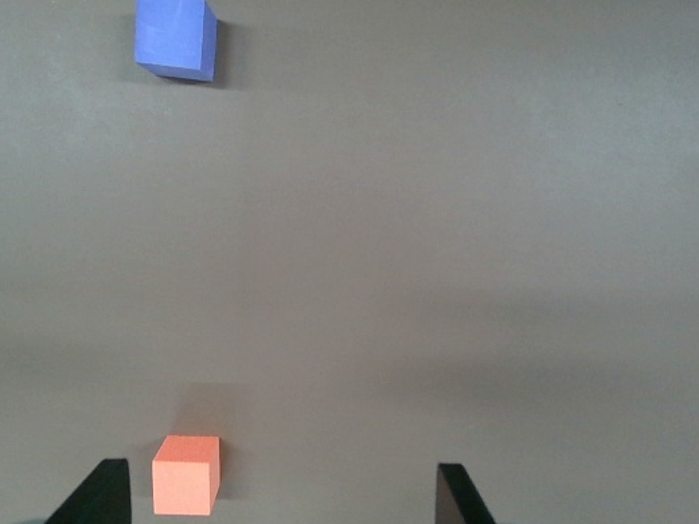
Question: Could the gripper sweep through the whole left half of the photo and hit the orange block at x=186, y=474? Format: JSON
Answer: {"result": "yes"}

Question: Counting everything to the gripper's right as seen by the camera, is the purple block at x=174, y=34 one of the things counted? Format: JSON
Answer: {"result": "no"}

